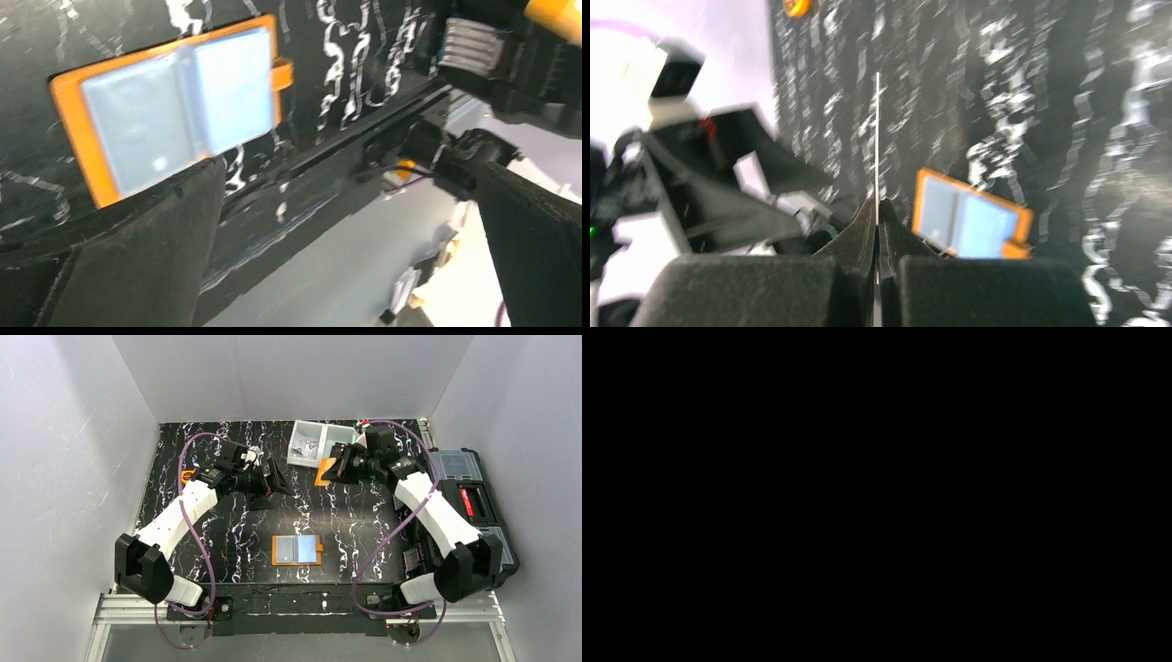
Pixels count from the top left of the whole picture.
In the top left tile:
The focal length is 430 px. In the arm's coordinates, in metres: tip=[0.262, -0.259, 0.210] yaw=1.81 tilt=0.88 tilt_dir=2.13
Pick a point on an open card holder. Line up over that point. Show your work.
Open card holder: pixel (66, 113)
Where the gripper would land: (104, 20)
Gap right in the picture ≈ -0.039 m
Gap up in the picture ≈ -0.045 m
Picture right, in the arm's axes = (cos(yaw), sin(yaw)) = (cos(1.81), sin(1.81)) = (-0.237, 0.972)
Picture up, in the arm's axes = (-sin(yaw), cos(yaw)) = (-0.972, -0.237)
Move = gap right × picture right + gap up × picture up = -0.039 × (-0.237, 0.972) + (-0.045) × (-0.972, -0.237) = (0.053, -0.027) m
Target = tip + move = (0.262, -0.259) + (0.053, -0.027) = (0.315, -0.286) m
Distance to move = √(0.053² + (-0.027)²) = 0.059 m
Lined up to begin with (within 0.02 m)? 0.059 ≥ 0.02, so no
